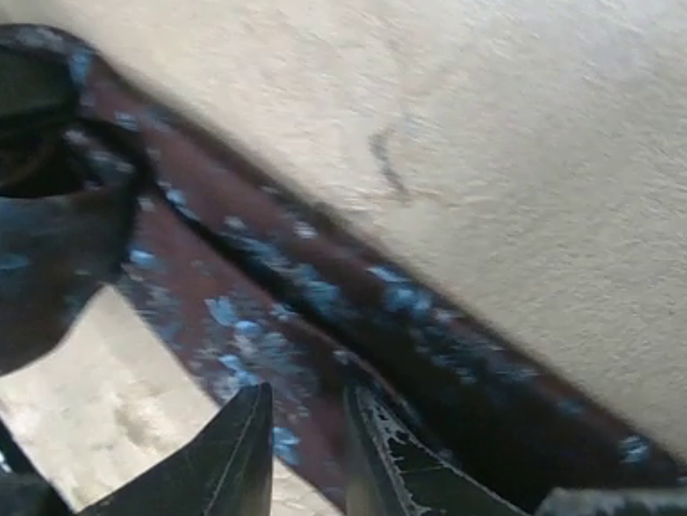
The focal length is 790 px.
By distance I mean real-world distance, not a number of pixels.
Question: What's the spatial distance between the spot at (231, 345) and the spot at (393, 101)?
Answer: 7.3 cm

Question: Is the spot at (231, 345) further away from the camera than the spot at (323, 179)? (yes/no)
Answer: Yes

Question: Find the depth of the spot at (208, 213).
Answer: 15.9 cm

Question: Answer this for the image: the spot at (410, 285) closer to the camera than the spot at (15, 428)? (yes/no)
Answer: Yes

Question: depth from camera for the spot at (393, 101)
Answer: 12.2 cm

Question: How far away from the viewer does the spot at (522, 282) sit?
Answer: 12.2 cm

